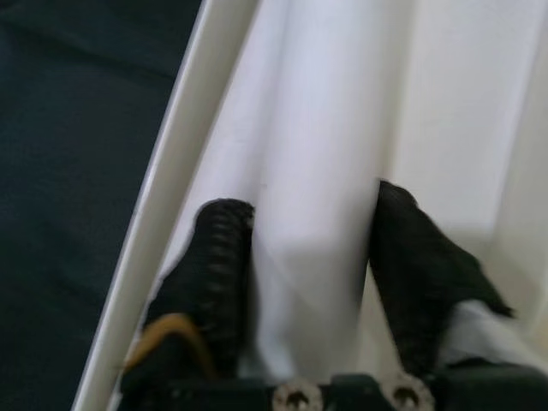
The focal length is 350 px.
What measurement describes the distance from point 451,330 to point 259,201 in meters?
0.05

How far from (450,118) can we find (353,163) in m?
0.05

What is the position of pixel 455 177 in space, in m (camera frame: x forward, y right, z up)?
(0.110, 0.056, 0.008)

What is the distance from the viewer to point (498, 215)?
10.9cm

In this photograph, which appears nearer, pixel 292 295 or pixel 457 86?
pixel 292 295

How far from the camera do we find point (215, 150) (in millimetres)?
108

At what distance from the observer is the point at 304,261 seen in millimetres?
74

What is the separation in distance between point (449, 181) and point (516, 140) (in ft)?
0.09

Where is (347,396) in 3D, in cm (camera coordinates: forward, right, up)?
(5.4, 1.1, -3.0)

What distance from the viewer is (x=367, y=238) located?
0.08 meters

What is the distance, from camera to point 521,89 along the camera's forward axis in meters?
0.11

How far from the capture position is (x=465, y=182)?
11.0cm

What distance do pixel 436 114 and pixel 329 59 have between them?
1.90 inches

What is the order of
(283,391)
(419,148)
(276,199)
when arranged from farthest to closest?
(419,148)
(276,199)
(283,391)

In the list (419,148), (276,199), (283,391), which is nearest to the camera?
(283,391)

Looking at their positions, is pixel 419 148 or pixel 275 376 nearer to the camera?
pixel 275 376

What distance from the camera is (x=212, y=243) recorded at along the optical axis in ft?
0.23

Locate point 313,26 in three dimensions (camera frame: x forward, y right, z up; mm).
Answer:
(83, 9, 42)

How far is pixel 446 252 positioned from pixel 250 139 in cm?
6.4

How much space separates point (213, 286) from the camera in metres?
0.06

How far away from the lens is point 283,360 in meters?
0.07

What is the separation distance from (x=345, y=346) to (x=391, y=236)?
0.03 meters
